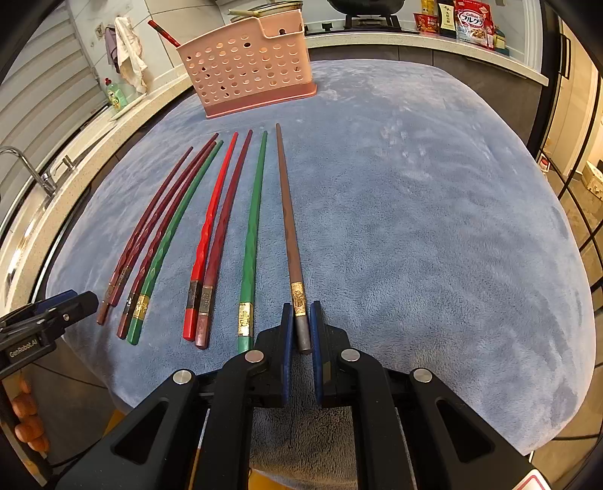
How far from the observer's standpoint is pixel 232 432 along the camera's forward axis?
0.041 m

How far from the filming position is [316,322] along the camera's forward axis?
0.317ft

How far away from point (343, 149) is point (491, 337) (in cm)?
18.7

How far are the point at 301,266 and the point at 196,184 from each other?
0.147 metres

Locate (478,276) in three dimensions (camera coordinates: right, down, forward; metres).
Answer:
(0.107, 0.014, 0.113)

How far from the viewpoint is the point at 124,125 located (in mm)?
378

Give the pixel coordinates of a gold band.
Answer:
(298, 299)

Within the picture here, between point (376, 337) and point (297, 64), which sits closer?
point (376, 337)

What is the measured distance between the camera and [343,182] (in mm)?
172

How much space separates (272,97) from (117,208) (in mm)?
272

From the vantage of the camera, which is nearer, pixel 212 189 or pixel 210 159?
pixel 212 189

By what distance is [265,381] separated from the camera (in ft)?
0.214

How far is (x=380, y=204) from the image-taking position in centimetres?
15.4

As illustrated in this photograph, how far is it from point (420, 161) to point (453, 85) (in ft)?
0.953

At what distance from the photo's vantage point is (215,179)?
8.24 inches

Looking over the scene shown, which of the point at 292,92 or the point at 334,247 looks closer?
the point at 334,247

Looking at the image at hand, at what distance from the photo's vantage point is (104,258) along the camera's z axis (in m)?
0.190

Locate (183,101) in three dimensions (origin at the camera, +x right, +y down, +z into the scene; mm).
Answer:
(-332, -419, 483)
